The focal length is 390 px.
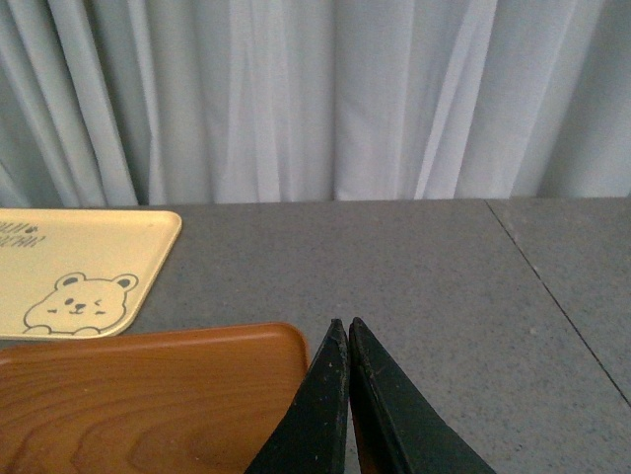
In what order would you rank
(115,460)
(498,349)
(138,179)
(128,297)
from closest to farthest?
(115,460) → (498,349) → (128,297) → (138,179)

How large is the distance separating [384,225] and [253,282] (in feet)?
0.68

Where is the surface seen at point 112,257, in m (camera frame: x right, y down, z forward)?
(-0.256, 0.020, 0.492)

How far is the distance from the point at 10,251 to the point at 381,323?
47.5 centimetres

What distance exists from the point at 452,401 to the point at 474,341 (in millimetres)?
77

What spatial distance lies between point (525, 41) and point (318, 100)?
10.05 inches

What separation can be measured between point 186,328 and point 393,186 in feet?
1.15

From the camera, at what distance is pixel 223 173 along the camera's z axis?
570mm

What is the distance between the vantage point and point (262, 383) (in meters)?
0.34

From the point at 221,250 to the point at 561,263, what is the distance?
0.43 metres

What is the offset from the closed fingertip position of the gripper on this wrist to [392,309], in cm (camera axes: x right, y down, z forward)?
(7.5, 5.0, 32.0)

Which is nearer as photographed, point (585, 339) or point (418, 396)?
point (418, 396)

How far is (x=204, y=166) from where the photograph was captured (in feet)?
1.90

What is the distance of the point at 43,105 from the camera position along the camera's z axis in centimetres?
49.7

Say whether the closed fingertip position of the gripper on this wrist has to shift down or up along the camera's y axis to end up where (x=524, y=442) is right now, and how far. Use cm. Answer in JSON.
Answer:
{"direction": "down", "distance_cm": 13.5}

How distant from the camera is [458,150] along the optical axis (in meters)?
0.54

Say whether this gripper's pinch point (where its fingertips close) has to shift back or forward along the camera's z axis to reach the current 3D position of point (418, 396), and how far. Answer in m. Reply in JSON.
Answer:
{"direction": "back", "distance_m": 0.028}

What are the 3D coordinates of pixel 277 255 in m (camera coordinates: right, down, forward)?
(-0.049, 0.017, 0.500)

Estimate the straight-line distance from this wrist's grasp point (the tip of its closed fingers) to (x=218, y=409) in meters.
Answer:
0.27

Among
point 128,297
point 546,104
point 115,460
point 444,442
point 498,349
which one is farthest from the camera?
point 546,104

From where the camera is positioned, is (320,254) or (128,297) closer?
(128,297)

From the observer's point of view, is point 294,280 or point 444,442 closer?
point 444,442

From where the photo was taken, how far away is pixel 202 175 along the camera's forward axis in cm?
58.8

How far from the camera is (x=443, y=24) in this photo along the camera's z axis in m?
0.44

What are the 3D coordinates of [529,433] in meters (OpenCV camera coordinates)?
(0.171, 0.153, 0.310)

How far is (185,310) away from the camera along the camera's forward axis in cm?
42.1

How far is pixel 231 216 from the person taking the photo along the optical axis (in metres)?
0.57
